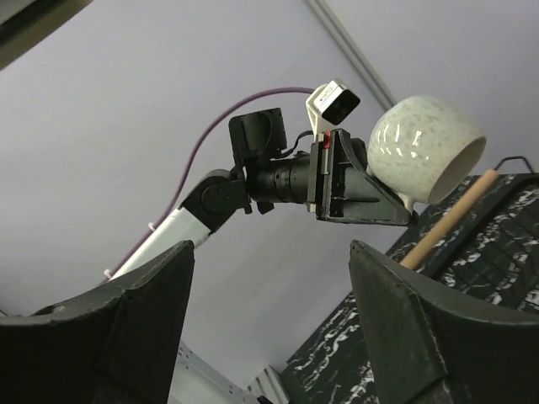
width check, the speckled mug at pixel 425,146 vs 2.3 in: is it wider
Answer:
yes
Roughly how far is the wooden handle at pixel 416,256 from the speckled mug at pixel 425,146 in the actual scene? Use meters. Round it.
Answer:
0.25 m
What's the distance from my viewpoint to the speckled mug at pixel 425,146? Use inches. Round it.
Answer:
11 in
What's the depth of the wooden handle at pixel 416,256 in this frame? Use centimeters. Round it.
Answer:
49 cm
